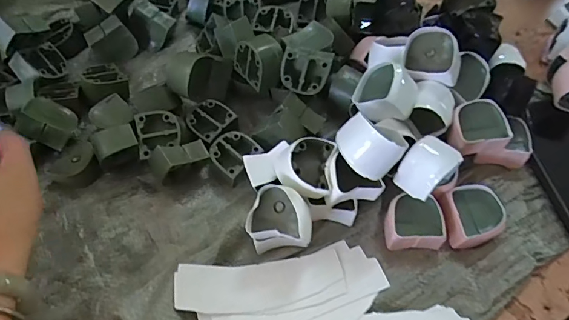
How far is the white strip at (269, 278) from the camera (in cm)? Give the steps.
Edge pixels: (173, 293), (344, 276)
True span ~ 13.8 cm
Span in the image = sqrt((344 - 173)**2 + (293 - 276)**2) = 172 px
Focal length ~ 400 px
Depth = focal length * true span / span in the image = 400 * 13.8 / 172 = 32.1 cm
